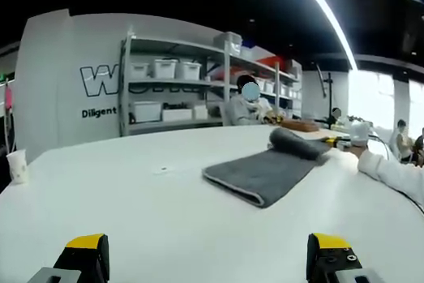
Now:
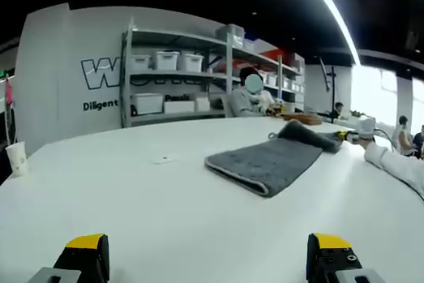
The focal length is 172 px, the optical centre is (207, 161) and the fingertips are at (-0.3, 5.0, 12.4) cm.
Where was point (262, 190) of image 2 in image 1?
[257, 201]
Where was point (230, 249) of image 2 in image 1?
[227, 257]
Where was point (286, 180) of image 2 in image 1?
[281, 191]
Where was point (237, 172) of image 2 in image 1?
[234, 183]
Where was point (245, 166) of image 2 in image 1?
[241, 177]
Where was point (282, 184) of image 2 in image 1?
[277, 195]
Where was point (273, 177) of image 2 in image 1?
[268, 187]
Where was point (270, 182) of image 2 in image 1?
[265, 192]
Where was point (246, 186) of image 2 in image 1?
[243, 197]
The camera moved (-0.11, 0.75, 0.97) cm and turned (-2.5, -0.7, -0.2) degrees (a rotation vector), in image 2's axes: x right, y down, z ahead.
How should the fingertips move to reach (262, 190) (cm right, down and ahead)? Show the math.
Match in image 1: (257, 201)
Lens distortion: small
Corrected for the turn = (257, 201) rotated by (2.5, 0.7, 0.2) degrees = (259, 193)
Disparity in x = 259 - 262 = -3 px, too small to triangulate
Depth by eye ≈ 24.5 cm
Right of the camera ≈ 8.2 cm
Down from the camera ≈ 4.5 cm
From the fingertips = (right, down, depth) - fingertips = (8.2, 4.5, 24.5) - (-0.3, 5.0, 12.4) = (8.5, -0.5, 12.1) cm
Between the fingers? no
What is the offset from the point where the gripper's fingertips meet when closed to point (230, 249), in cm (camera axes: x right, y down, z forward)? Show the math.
Match in image 1: (227, 257)
Lens distortion: too large to triangulate
Depth by eye ≈ 14.8 cm
Right of the camera ≈ 2.2 cm
Down from the camera ≈ 8.4 cm
From the fingertips = (right, down, depth) - fingertips = (2.2, 8.4, 14.8) - (-0.3, 5.0, 12.4) = (2.5, 3.4, 2.4) cm
Between the fingers? no
